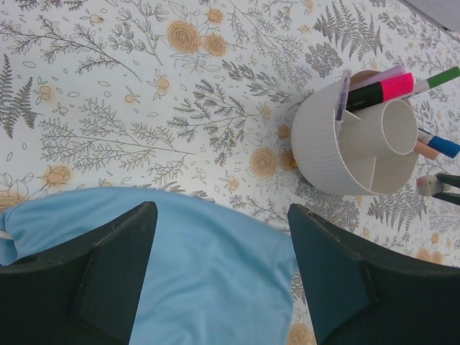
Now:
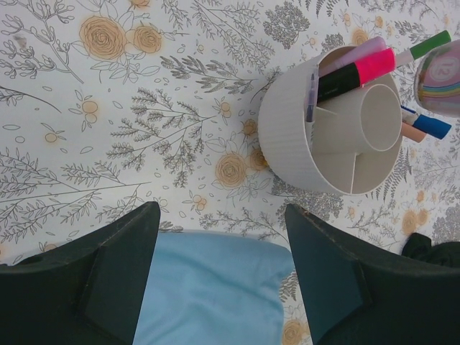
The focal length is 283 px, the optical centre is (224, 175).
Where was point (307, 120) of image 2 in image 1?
[337, 118]
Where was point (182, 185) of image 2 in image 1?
[221, 164]
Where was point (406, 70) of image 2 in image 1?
[424, 119]
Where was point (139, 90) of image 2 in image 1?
[201, 80]
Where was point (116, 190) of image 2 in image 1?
[168, 153]
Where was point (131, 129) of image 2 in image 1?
[189, 107]
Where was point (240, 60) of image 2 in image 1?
[283, 77]
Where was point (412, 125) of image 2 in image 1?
[427, 144]
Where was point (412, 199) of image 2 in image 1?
[426, 238]
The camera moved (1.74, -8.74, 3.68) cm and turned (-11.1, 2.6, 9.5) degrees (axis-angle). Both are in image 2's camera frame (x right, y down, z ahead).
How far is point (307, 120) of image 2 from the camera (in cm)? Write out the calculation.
Match in image 1: (337, 118)
Lens distortion: small
Without the rotation = (337, 118) rotated by (11.1, -2.6, -9.5) degrees = (313, 41)
Parallax in y = 41 - 120 = -79 px
Pixels from centre = 41 - 175 = -134 px
Depth = (focal length * move down - pixels from centre * move ahead) / parallax = (283 * (-8.74) - (-134) * 3.68) / (-79) = (-2473.42 - (-493.12)) / (-79) = -1980.3 / (-79) = 25.1 cm
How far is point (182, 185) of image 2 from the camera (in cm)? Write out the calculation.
Match in image 1: (221, 164)
Lens distortion: small
Without the rotation = (221, 164) rotated by (11.1, -2.6, -9.5) degrees = (201, 110)
Parallax in y = 110 - 185 = -75 px
Pixels from centre = 110 - 175 = -65 px
Depth = (focal length * move down - pixels from centre * move ahead) / parallax = (283 * (-8.74) - (-65) * 3.68) / (-75) = (-2473.42 - (-239.2)) / (-75) = -2234.22 / (-75) = 29.8 cm
